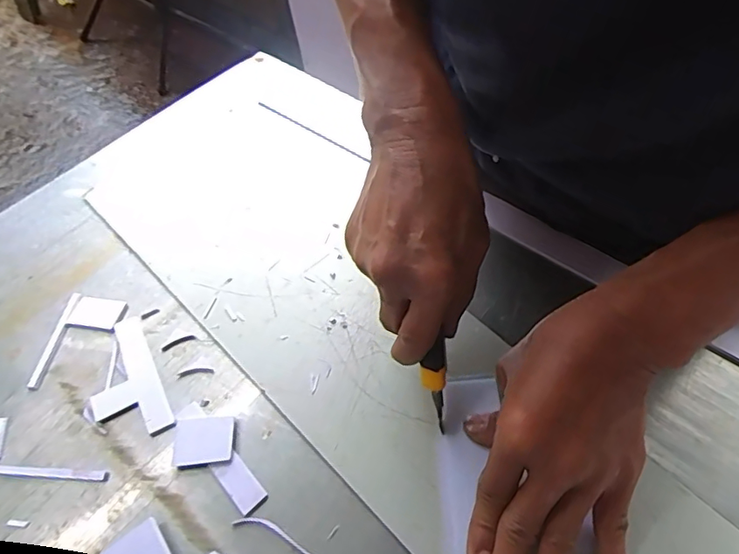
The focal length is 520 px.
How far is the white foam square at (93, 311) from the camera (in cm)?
38.8
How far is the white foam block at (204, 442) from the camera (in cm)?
33.2
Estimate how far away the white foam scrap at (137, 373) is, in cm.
35.9
